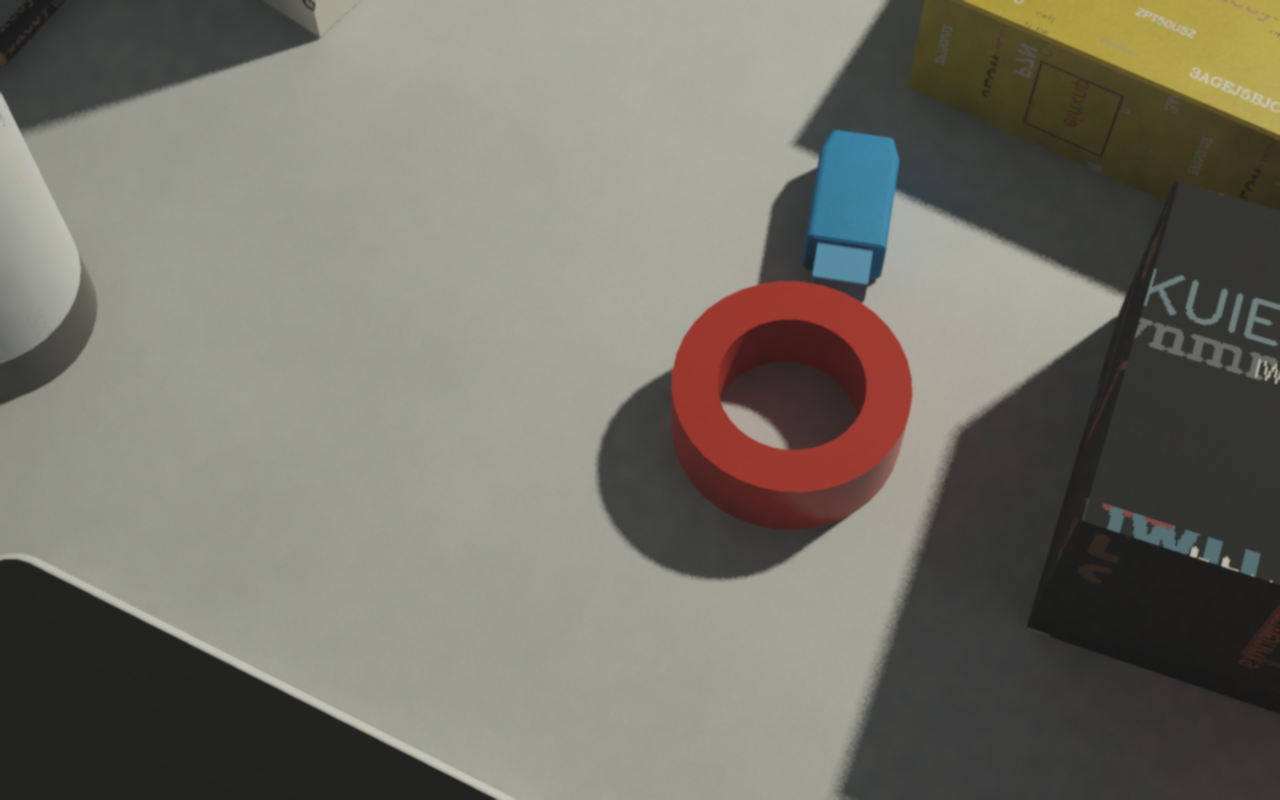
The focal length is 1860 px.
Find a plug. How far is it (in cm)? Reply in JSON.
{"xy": [851, 211], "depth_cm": 42.5}
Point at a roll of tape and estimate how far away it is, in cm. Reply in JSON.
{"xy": [819, 344], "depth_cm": 41.3}
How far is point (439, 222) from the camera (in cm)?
44.2
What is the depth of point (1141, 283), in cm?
38.2
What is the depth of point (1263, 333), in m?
0.36
